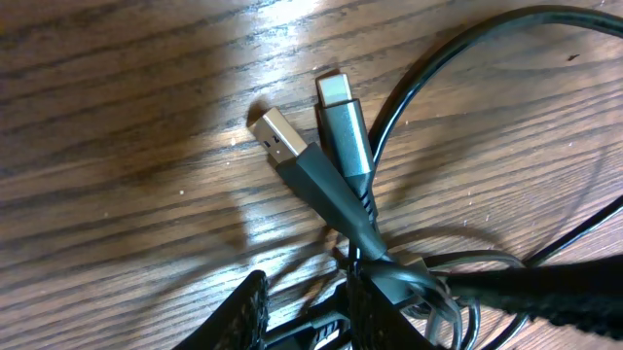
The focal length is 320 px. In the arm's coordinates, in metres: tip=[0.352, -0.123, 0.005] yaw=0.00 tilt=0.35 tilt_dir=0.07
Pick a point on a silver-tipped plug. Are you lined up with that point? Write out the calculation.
Silver-tipped plug: pixel (274, 133)
Going straight down, the gripper lands at: (293, 255)
Offset right in the image ≈ -0.007 m
Offset up in the image ≈ 0.047 m
Image right, in the arm's axes = (cos(yaw), sin(yaw)) = (cos(0.00), sin(0.00)) = (1.000, 0.000)
Image up, in the arm's axes = (-sin(yaw), cos(yaw)) = (0.000, 1.000)
Move = offset right × image right + offset up × image up = -0.007 × (1.000, 0.000) + 0.047 × (0.000, 1.000) = (-0.007, 0.047) m
Goal = tip + move = (0.352, -0.123) + (-0.007, 0.047) = (0.345, -0.076) m
Distance to move = √((-0.007)² + 0.047²) = 0.048 m
Lined up (within 0.02 m)? 0.048 ≥ 0.02, so no
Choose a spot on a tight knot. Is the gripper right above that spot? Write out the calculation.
Tight knot: pixel (355, 244)
Going straight down, the gripper lands at: (293, 255)
Offset right in the image ≈ 0.015 m
Offset up in the image ≈ 0.013 m
Image right, in the arm's axes = (cos(yaw), sin(yaw)) = (cos(0.00), sin(0.00)) = (1.000, 0.000)
Image up, in the arm's axes = (-sin(yaw), cos(yaw)) = (0.000, 1.000)
Move = offset right × image right + offset up × image up = 0.015 × (1.000, 0.000) + 0.013 × (0.000, 1.000) = (0.015, 0.013) m
Goal = tip + move = (0.352, -0.123) + (0.015, 0.013) = (0.367, -0.110) m
Distance to move = √(0.015² + 0.013²) = 0.01985 m
Lined up (within 0.02 m)? 0.01985 < 0.02, so yes
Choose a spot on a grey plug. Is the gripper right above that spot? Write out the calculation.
Grey plug: pixel (343, 122)
Going straight down, the gripper lands at: (293, 255)
Offset right in the image ≈ 0.013 m
Offset up in the image ≈ 0.048 m
Image right, in the arm's axes = (cos(yaw), sin(yaw)) = (cos(0.00), sin(0.00)) = (1.000, 0.000)
Image up, in the arm's axes = (-sin(yaw), cos(yaw)) = (0.000, 1.000)
Move = offset right × image right + offset up × image up = 0.013 × (1.000, 0.000) + 0.048 × (0.000, 1.000) = (0.013, 0.048) m
Goal = tip + move = (0.352, -0.123) + (0.013, 0.048) = (0.365, -0.075) m
Distance to move = √(0.013² + 0.048²) = 0.050 m
Lined up (within 0.02 m)? 0.050 ≥ 0.02, so no
